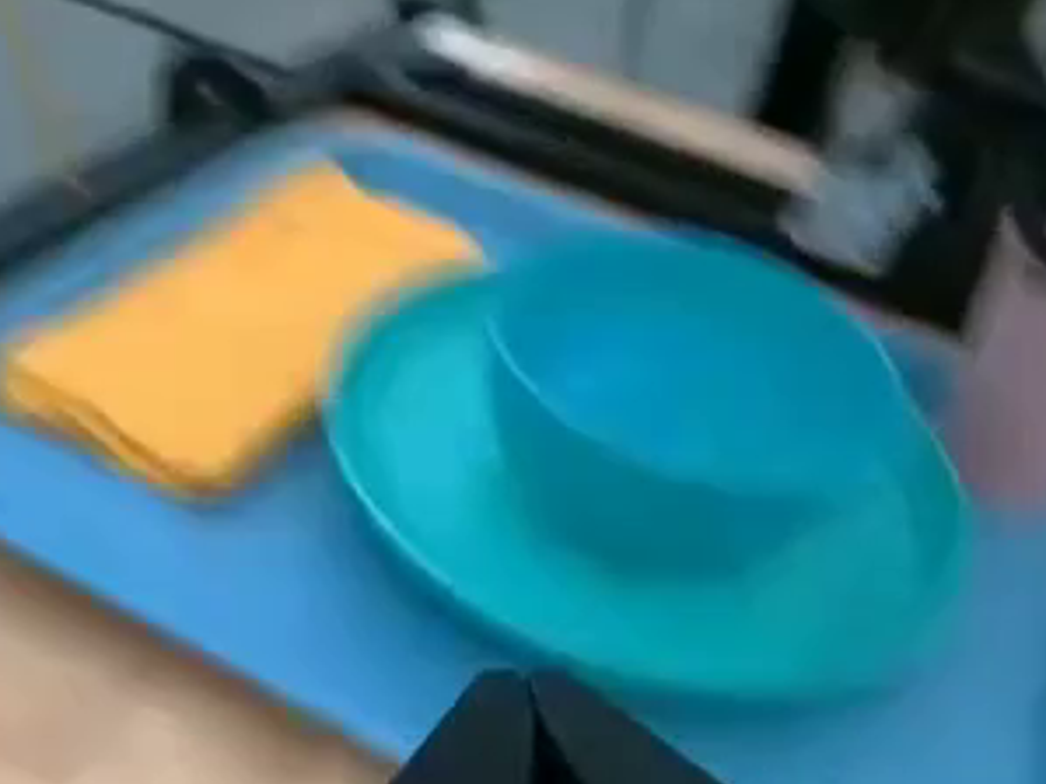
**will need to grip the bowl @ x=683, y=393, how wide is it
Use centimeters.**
14

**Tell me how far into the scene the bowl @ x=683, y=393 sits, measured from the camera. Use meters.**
0.46

